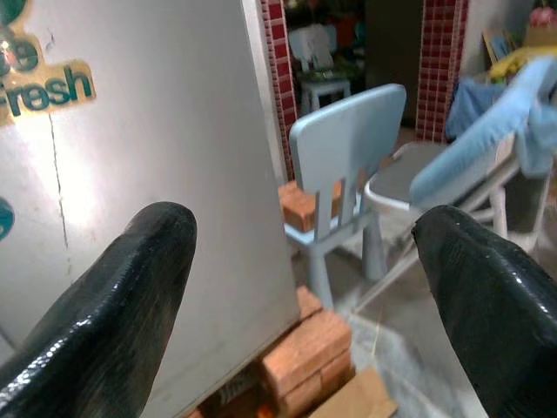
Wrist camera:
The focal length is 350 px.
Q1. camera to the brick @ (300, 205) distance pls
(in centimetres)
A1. 97.6 centimetres

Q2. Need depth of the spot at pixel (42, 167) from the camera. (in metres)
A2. 0.405 metres

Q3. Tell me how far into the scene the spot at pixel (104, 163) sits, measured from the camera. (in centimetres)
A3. 44.8 centimetres

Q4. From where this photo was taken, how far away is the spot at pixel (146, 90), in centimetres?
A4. 45.6 centimetres

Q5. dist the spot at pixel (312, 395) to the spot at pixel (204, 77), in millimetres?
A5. 729 millimetres

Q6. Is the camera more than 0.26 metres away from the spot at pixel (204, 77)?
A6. yes

